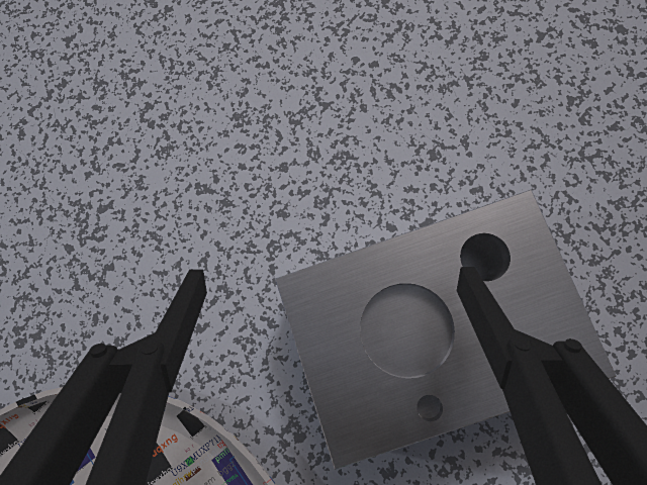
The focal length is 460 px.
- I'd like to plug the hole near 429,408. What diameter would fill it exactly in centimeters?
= 1.1
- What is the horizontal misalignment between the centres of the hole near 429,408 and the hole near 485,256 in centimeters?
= 7.3
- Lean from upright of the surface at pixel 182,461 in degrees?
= 90
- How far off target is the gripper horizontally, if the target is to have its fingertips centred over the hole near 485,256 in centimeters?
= 7.0
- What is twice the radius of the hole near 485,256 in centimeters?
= 2.3
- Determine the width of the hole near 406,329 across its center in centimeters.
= 4.3
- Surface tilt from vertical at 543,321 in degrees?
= 90
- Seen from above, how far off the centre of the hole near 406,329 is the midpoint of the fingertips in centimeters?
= 3.7
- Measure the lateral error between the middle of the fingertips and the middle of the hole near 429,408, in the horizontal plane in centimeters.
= 6.7
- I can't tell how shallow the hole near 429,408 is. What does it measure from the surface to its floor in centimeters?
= 0.7
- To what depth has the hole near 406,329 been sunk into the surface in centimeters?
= 0.6
